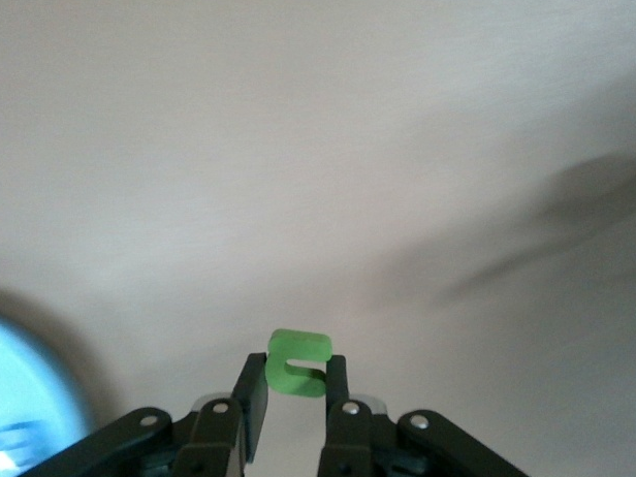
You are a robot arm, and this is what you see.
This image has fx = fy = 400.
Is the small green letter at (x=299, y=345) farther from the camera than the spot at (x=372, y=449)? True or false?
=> true
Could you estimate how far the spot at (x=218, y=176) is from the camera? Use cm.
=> The camera is 23.3 centimeters from the spot at (x=218, y=176).
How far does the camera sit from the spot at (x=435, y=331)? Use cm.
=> The camera is 23.3 centimeters from the spot at (x=435, y=331).
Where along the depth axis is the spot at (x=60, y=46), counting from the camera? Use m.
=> Close to 0.232 meters.
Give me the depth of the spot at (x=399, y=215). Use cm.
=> 22.4 centimeters.
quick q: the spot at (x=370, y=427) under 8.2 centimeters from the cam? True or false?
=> false
